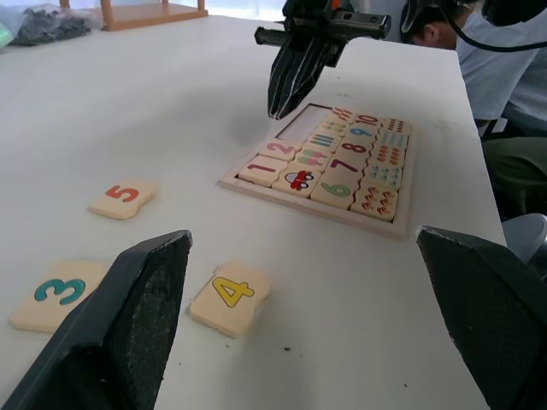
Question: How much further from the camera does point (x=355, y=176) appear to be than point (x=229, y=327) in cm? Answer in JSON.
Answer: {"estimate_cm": 10.9}

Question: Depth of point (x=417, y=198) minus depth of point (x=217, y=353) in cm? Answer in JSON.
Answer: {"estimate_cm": 10.8}

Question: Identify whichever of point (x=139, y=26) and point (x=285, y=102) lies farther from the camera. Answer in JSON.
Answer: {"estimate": "point (x=139, y=26)"}

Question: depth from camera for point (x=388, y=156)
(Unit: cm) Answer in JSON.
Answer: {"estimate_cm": 28.6}

